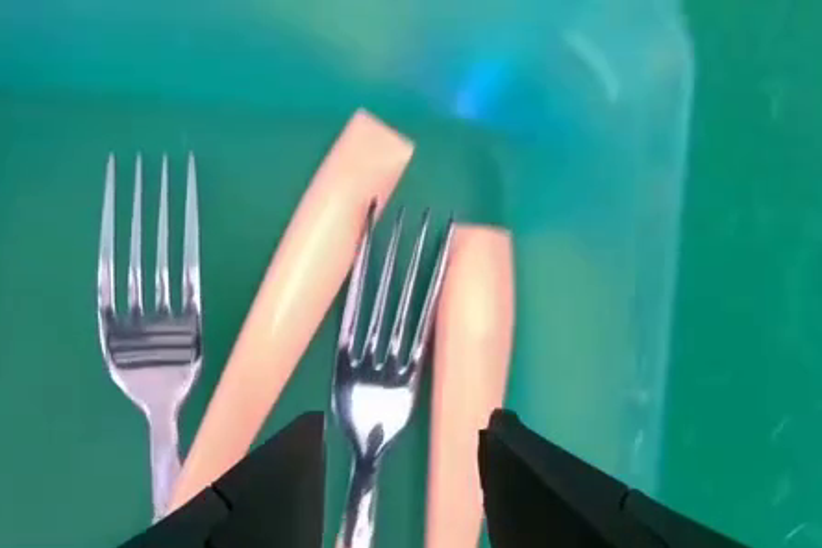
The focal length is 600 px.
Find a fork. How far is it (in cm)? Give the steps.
Location: (150, 341)
Opposite edges: (100, 338), (200, 335)
Span in the image = √((200 - 100)² + (338 - 335)²) = 100 px
Real span ≈ 2.7 cm
Distance from the camera = focal length · real span / span in the image = 600 · 2.7 / 100 = 16.2 cm
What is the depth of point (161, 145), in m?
0.159
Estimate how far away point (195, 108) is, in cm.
15.9
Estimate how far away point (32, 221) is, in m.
0.157
